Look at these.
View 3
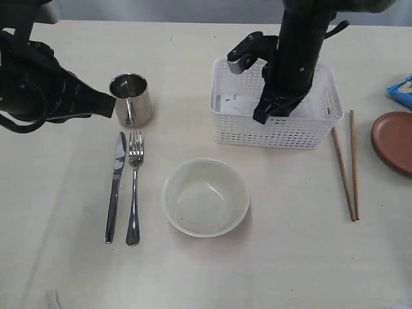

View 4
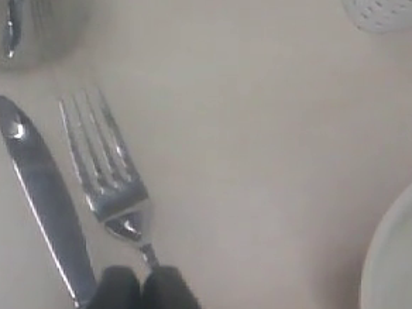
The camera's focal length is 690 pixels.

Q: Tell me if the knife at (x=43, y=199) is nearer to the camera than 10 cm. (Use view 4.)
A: No
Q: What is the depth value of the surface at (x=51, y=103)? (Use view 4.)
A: 30.0 cm
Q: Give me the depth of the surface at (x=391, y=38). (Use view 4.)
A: 34.8 cm
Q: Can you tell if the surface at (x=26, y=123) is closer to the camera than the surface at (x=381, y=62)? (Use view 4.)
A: Yes
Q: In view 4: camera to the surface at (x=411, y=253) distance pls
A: 30.6 cm
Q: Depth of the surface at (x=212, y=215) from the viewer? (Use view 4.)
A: 30.5 cm
